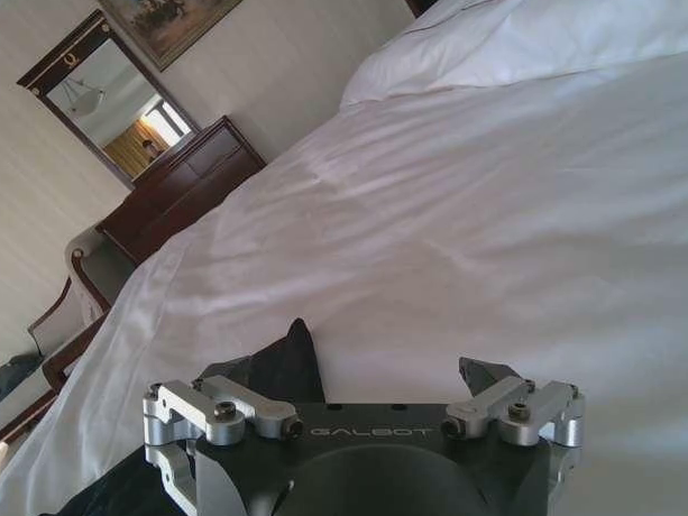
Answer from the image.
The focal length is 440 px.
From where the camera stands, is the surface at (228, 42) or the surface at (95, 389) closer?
the surface at (95, 389)
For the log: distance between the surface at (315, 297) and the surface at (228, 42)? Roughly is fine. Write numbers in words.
three hundred twenty-three centimetres
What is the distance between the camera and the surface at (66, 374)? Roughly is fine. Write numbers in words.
one hundred sixty-six centimetres
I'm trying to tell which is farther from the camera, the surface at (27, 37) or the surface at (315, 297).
the surface at (27, 37)
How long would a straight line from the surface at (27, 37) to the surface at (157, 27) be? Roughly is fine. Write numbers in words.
eighty-five centimetres
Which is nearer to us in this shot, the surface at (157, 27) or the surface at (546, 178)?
the surface at (546, 178)
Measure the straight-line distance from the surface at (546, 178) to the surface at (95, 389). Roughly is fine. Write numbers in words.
seventy-one centimetres
